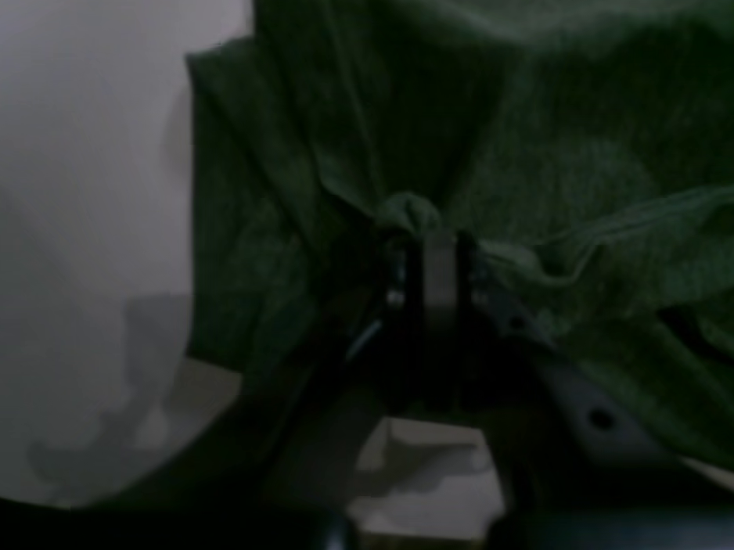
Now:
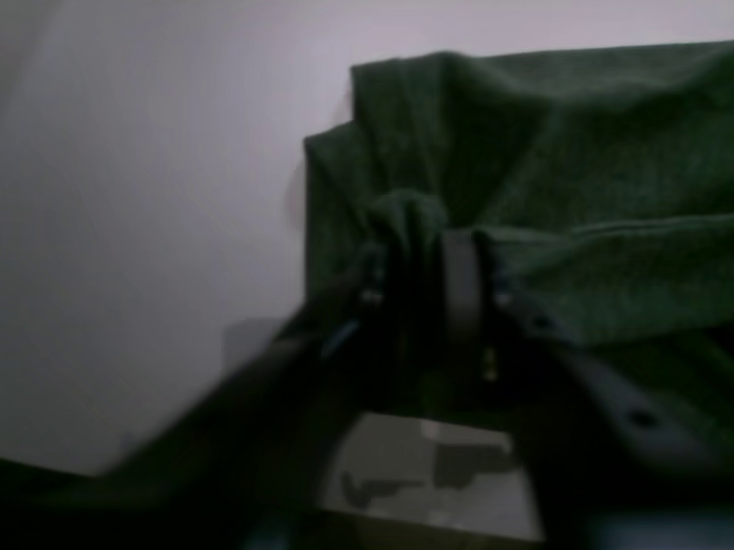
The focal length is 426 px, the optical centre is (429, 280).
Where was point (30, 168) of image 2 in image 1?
out of view
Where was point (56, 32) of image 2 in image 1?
out of view
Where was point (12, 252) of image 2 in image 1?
out of view
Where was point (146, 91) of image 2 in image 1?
out of view
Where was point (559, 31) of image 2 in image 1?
out of view
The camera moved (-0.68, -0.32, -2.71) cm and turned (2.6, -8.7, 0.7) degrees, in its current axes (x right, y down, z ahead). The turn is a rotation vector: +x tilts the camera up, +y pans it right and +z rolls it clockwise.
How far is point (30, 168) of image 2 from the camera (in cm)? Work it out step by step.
In image 1: out of view, so can't triangulate
Depth by eye ~ 19.1 cm
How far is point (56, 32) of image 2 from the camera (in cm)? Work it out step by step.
In image 1: out of view, so can't triangulate
Depth by eye ~ 18.4 cm
